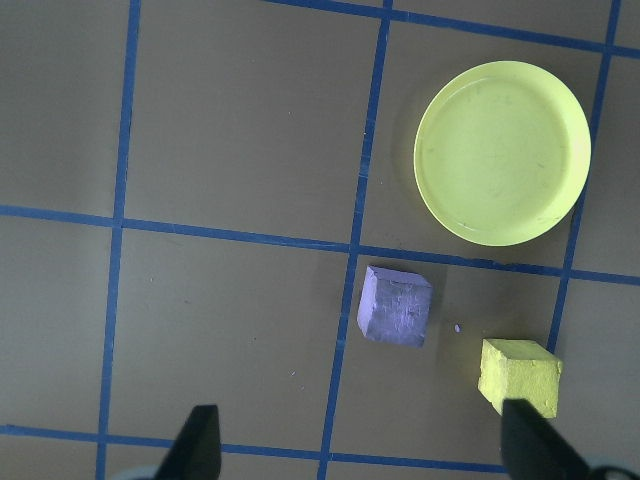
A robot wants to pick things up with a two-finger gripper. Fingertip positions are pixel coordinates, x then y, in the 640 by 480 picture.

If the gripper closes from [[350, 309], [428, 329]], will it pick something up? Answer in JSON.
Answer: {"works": true}

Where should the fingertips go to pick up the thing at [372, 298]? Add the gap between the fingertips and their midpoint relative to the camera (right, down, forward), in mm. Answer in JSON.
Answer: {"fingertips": [[373, 342], [395, 262]], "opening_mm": 87, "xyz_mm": [62, 65, 474]}

